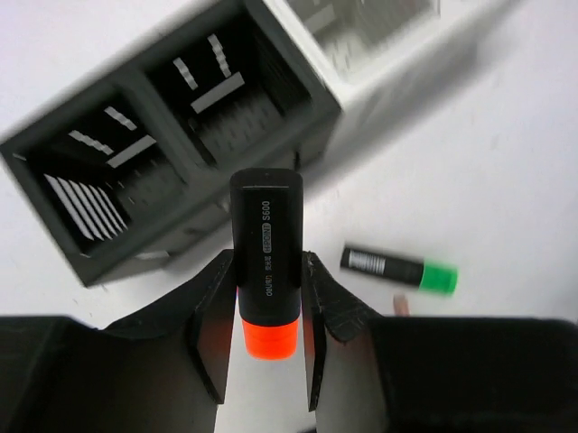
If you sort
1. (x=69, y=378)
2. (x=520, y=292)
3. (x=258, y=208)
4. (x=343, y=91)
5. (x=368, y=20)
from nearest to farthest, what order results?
(x=69, y=378) → (x=258, y=208) → (x=343, y=91) → (x=368, y=20) → (x=520, y=292)

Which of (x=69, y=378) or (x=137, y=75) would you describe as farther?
(x=137, y=75)

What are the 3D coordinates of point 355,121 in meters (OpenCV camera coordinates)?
(0.057, -0.077, 0.278)

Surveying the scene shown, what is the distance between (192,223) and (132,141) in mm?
100

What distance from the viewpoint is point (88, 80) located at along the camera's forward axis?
21.2cm

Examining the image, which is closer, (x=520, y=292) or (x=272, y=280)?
(x=272, y=280)

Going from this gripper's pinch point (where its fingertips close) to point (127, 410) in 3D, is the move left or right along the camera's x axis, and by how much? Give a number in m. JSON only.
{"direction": "left", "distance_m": 0.018}

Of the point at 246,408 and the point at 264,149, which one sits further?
the point at 246,408

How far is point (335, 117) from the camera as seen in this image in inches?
8.39

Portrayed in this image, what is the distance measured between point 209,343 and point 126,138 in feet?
0.744

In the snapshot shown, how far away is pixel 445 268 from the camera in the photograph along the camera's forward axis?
317mm

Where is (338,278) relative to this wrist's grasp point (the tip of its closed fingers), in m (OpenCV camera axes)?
(0.058, 0.038, 0.183)

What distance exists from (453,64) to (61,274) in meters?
0.429

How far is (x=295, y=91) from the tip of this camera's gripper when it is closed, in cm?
13.3

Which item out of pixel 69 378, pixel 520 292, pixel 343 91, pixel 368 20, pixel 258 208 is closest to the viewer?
pixel 69 378

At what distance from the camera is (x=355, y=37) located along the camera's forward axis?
12.72 inches

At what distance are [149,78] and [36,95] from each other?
0.681 ft

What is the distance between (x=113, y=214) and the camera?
292mm

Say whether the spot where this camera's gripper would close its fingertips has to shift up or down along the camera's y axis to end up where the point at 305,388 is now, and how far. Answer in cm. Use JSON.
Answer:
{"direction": "down", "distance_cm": 14.0}

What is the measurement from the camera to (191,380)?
0.248 ft

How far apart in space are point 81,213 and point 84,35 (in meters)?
0.218

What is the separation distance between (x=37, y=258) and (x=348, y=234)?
0.300 metres

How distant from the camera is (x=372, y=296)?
33.1 cm

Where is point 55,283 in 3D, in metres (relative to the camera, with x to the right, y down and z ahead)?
(-0.218, 0.061, 0.338)

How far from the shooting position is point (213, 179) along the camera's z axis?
0.208 metres

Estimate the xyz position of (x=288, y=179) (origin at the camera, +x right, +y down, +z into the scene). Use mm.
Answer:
(2, -14, 123)

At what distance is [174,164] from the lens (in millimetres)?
208
